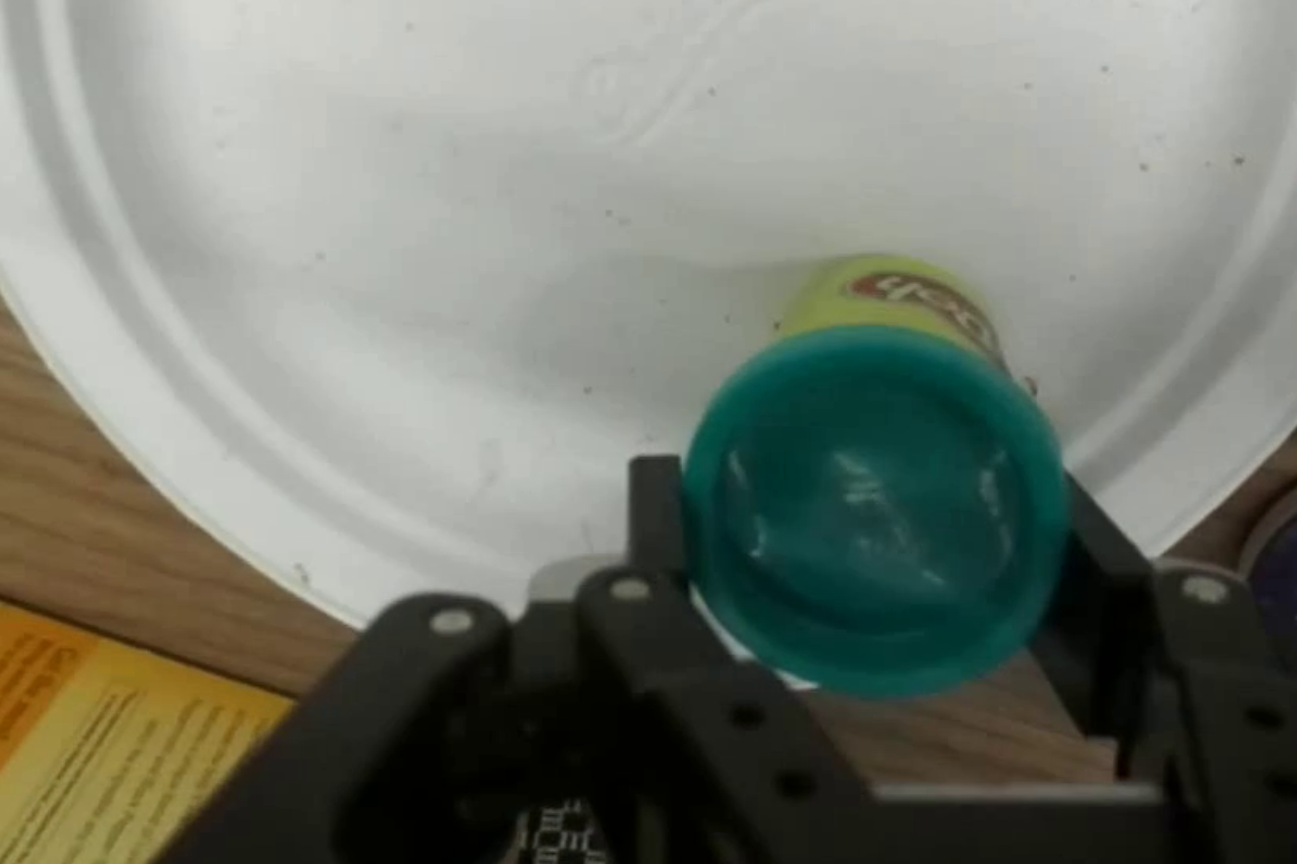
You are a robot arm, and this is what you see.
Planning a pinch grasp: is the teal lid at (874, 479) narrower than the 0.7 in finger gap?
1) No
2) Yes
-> 1
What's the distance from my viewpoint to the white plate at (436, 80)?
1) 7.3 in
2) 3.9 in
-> 1
